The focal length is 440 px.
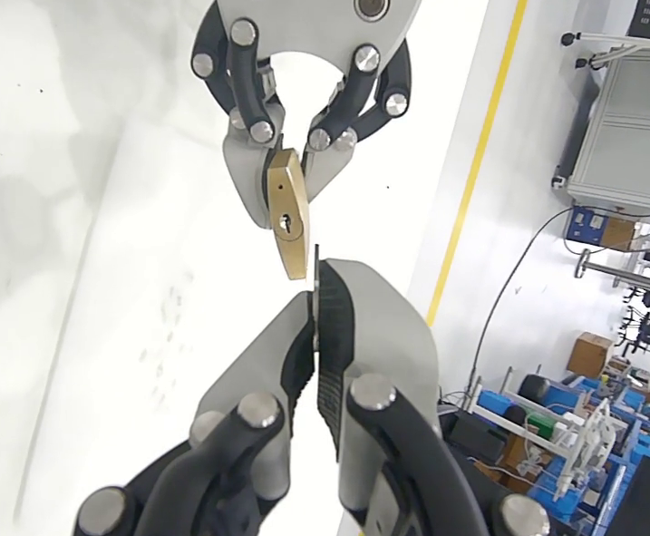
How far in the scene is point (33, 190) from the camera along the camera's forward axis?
23.6cm

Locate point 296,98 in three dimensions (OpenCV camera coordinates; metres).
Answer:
(-0.021, -0.137, 0.353)

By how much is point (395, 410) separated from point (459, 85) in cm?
50.8

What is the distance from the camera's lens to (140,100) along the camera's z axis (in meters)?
0.266

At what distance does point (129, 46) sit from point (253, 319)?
0.743ft

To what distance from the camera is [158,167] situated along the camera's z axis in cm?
28.5

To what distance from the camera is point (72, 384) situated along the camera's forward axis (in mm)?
277

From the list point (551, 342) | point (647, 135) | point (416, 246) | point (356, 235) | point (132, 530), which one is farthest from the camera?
point (551, 342)

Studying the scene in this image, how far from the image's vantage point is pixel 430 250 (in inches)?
84.72

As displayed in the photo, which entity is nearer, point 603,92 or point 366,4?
point 366,4

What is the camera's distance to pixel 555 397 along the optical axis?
14.518 ft

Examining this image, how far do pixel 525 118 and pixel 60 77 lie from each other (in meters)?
2.752

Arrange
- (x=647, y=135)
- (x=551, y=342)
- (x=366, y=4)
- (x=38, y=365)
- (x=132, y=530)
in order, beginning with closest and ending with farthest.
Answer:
1. (x=132, y=530)
2. (x=366, y=4)
3. (x=38, y=365)
4. (x=647, y=135)
5. (x=551, y=342)

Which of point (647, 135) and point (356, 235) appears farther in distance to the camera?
point (647, 135)

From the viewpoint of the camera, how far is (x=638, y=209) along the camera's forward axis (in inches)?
122.51

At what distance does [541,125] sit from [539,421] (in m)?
2.290

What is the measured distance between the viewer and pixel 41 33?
8.64 inches

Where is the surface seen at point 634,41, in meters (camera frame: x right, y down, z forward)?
(1.789, -1.309, 2.545)

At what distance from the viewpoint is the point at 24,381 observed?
0.256m

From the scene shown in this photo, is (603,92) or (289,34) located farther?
(603,92)

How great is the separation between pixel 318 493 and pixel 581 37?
3.048 meters

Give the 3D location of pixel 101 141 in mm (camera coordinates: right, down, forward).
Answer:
(-136, -78, 256)

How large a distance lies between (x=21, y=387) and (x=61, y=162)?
147mm
